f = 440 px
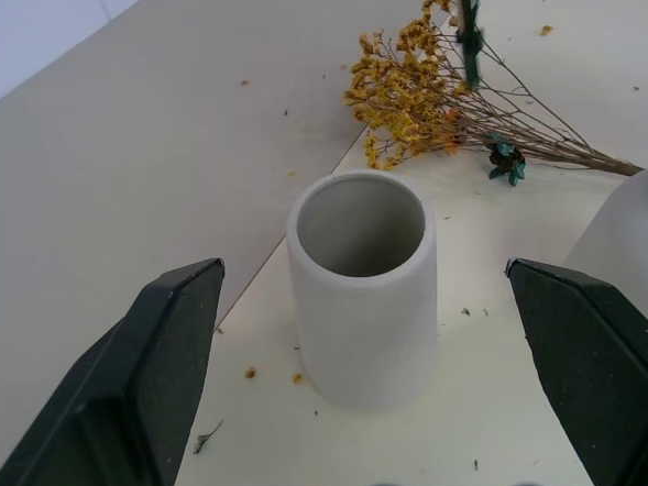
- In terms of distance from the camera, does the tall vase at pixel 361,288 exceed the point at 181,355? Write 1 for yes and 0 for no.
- 1
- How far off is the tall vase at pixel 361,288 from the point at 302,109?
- 29 cm
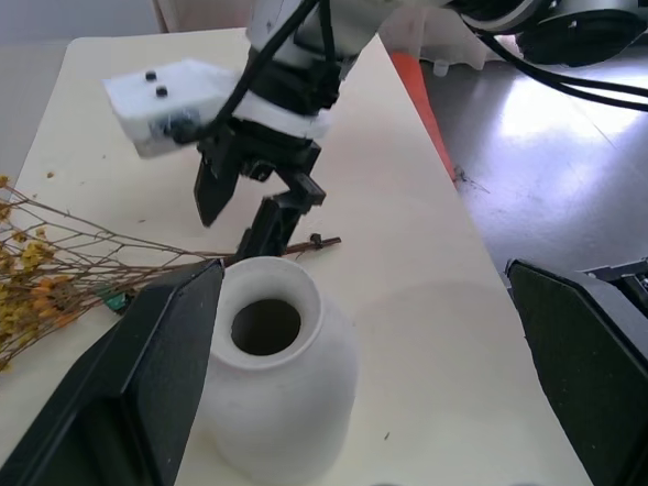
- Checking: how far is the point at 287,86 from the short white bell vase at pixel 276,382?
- 15 cm
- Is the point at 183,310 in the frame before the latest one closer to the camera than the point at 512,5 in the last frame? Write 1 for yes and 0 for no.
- 1
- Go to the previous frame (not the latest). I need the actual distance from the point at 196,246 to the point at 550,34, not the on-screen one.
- 40 cm
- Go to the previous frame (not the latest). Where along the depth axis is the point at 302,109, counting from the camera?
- 41 cm
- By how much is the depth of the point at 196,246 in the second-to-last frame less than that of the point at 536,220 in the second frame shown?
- 93 cm
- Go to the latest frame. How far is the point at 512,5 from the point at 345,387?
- 22 cm
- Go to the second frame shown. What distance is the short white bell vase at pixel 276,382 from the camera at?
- 17 cm
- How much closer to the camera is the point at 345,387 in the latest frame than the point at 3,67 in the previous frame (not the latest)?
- 27 cm
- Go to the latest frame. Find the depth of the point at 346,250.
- 35 cm
